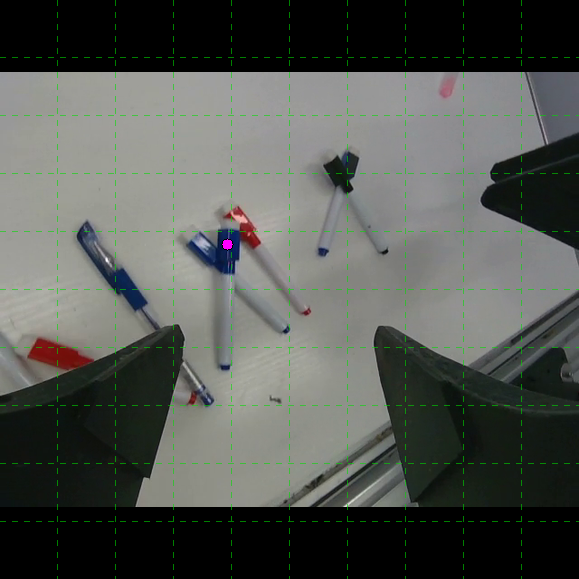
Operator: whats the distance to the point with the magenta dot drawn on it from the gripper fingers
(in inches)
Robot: ~5 inches
